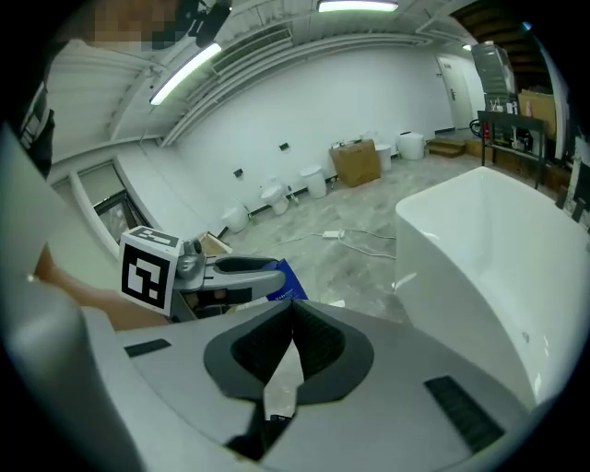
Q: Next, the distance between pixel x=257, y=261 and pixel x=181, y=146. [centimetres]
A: ~401cm
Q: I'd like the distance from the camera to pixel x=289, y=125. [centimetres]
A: Roughly 231cm.
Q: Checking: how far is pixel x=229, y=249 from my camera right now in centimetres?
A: About 132cm from the camera.
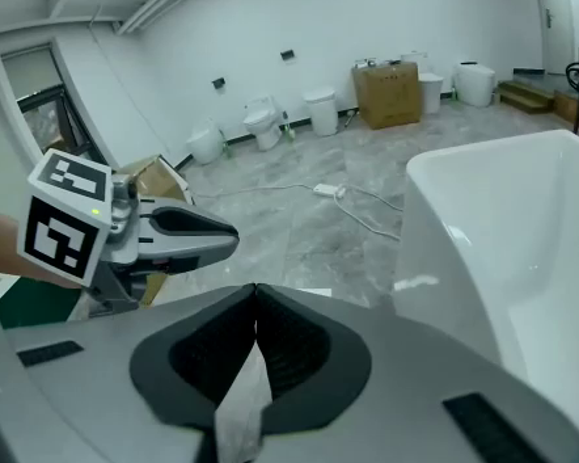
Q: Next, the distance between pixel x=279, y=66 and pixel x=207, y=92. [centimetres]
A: ~124cm
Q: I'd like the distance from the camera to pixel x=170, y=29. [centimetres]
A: Roughly 168cm.
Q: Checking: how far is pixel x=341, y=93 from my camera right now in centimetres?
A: About 238cm from the camera.
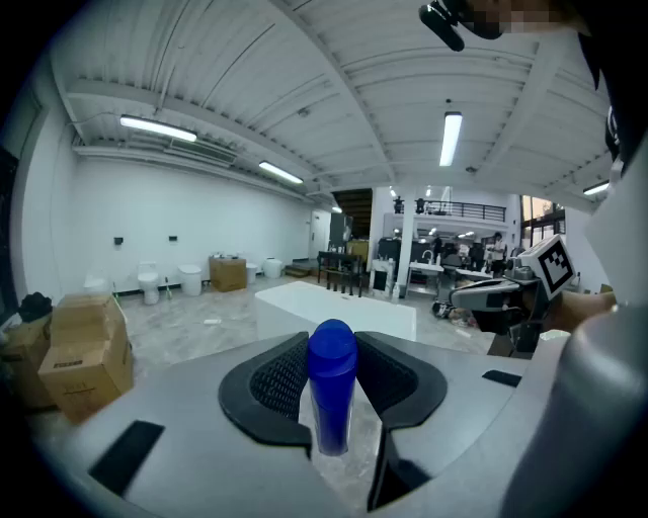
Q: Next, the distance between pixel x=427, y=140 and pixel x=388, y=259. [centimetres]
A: ~257cm
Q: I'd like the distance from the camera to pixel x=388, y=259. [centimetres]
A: Roughly 353cm.
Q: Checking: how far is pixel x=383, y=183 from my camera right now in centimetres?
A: About 345cm from the camera.
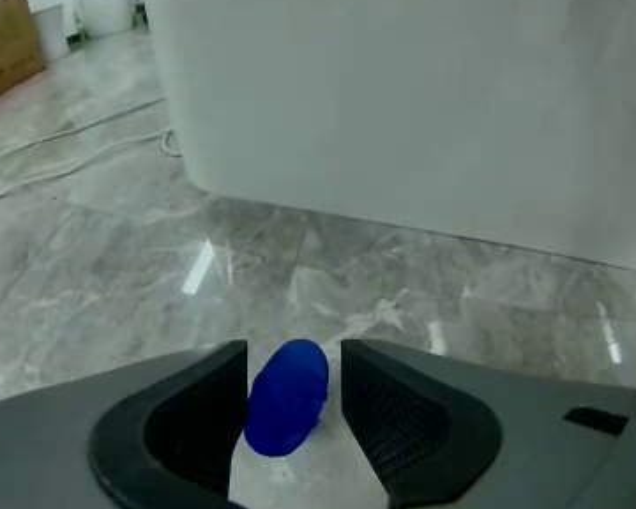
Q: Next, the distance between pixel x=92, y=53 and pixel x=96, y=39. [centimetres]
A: ~89cm
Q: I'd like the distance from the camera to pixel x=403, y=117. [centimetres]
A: Roughly 28cm.
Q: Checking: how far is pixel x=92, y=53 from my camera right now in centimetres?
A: About 111cm from the camera.
